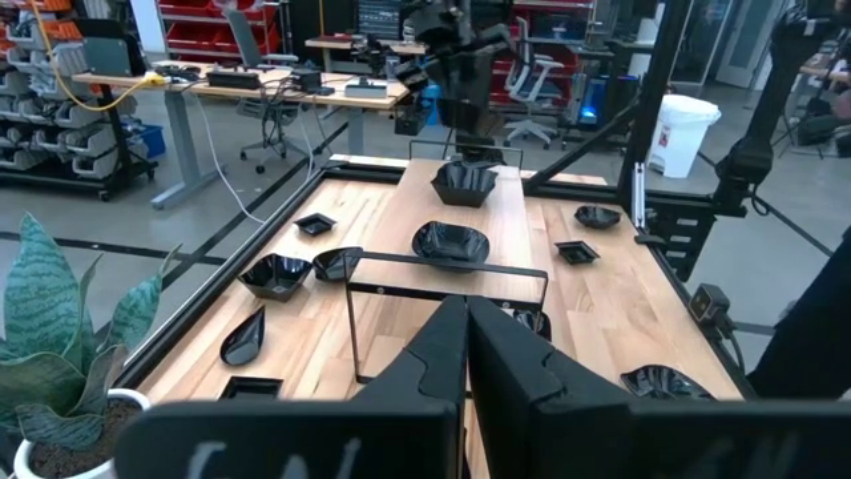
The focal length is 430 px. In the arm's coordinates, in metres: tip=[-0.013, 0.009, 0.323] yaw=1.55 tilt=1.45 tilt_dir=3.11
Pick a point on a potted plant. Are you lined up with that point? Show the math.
Potted plant: pixel (63, 407)
Spot straight below the gripper: below the picture
Error right in the picture ≈ -0.287 m
Error up in the picture ≈ 0.153 m
Picture right, in the arm's axes = (cos(yaw), sin(yaw)) = (cos(1.55), sin(1.55)) = (0.021, 1.000)
Picture up, in the arm's axes = (-sin(yaw), cos(yaw)) = (-1.000, 0.021)
Move = error right × picture right + error up × picture up = -0.287 × (0.021, 1.000) + 0.153 × (-1.000, 0.021) = (-0.159, -0.284) m
Goal = tip + move = (-0.013, 0.009) + (-0.159, -0.284) = (-0.172, -0.275) m
Length of the move = √((-0.159)² + (-0.284)²) = 0.325 m
Lined up (within 0.02 m)? 0.325 ≥ 0.02, so no
